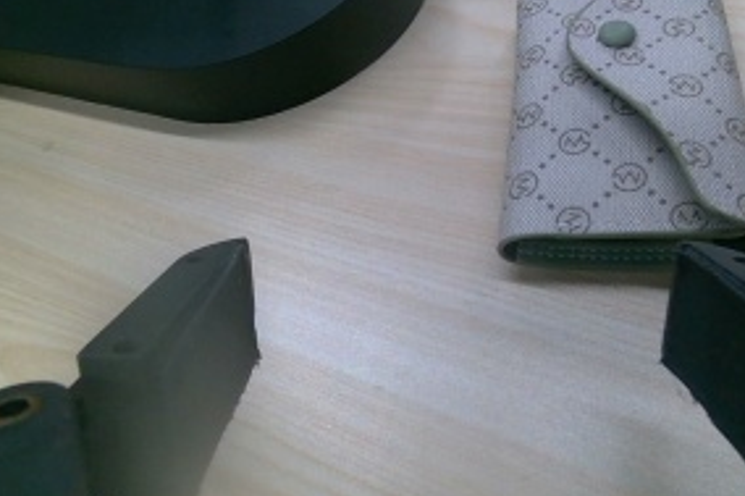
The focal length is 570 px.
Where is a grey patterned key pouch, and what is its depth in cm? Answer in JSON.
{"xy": [630, 171], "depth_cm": 14.6}
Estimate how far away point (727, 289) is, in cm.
8.0
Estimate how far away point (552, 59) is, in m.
0.173
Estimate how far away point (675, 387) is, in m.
0.137
